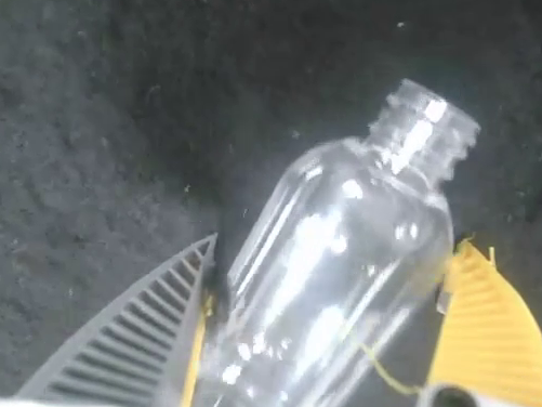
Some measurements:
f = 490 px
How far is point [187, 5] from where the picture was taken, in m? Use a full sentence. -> The z-distance from the camera to point [187, 5] is 0.11 metres.
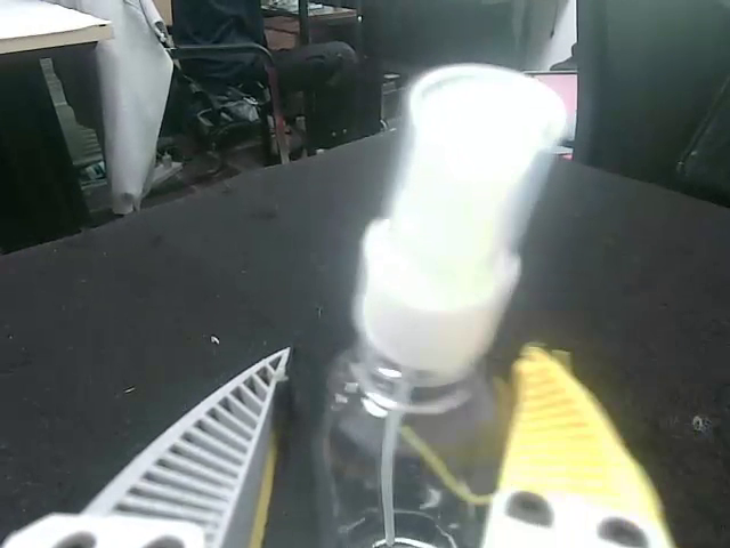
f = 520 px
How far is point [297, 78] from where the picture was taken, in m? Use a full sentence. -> The z-distance from the camera to point [297, 78] is 1.56 metres.
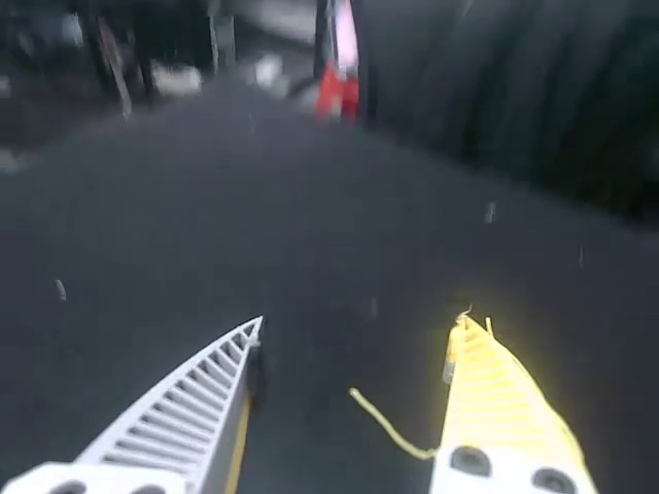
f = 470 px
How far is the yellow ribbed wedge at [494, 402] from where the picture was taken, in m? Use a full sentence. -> The z-distance from the camera to the yellow ribbed wedge at [494, 402] is 0.09 metres.
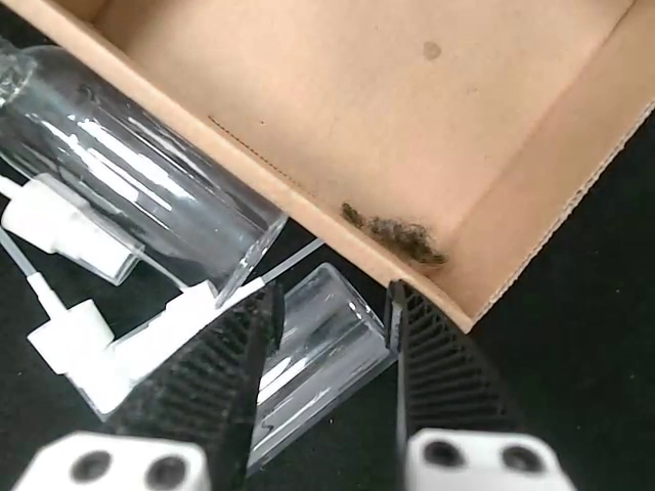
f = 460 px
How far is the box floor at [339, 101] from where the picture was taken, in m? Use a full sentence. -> The z-distance from the camera to the box floor at [339, 101] is 0.17 metres.
